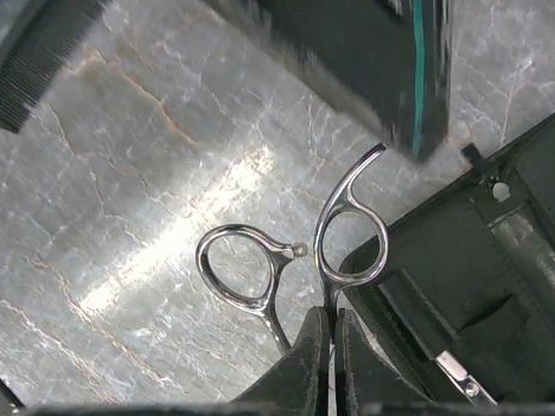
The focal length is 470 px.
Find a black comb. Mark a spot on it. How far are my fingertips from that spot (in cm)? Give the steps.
Where the fingertips would meet: at (334, 320), depth ≈ 14.9 cm
Black comb: at (67, 2), depth ≈ 27.2 cm
Forward = object depth - fingertip depth = 27.2 - 14.9 = 12.3 cm
Right of the fingertips ≈ -16.0 cm
Down from the fingertips ≈ -17.1 cm
Distance = sqrt(forward^2 + right^2 + down^2) = sqrt(12.3^2 + (-16.0)^2 + (-17.1)^2) = 26.5 cm
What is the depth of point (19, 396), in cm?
28.0
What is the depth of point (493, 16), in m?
0.28
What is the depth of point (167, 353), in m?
0.28
